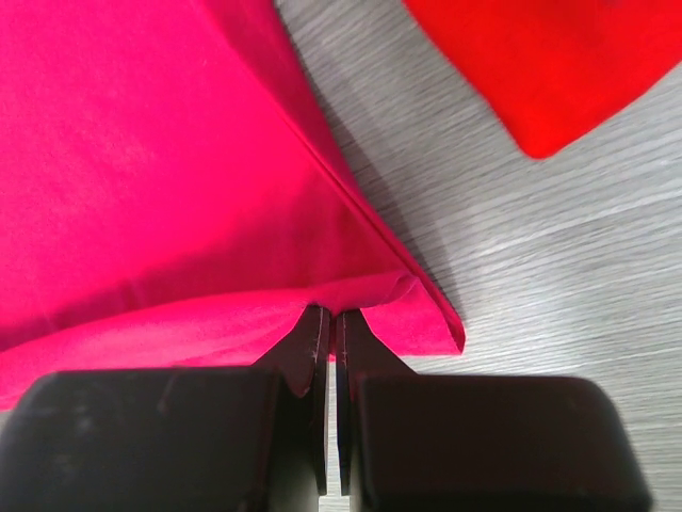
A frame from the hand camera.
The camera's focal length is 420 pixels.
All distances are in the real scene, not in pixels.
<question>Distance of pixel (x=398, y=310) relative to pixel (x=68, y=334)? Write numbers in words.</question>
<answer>twenty-three centimetres</answer>
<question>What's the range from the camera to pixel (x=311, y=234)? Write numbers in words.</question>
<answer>nineteen centimetres</answer>
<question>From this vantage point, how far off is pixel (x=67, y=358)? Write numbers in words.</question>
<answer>twenty-eight centimetres</answer>
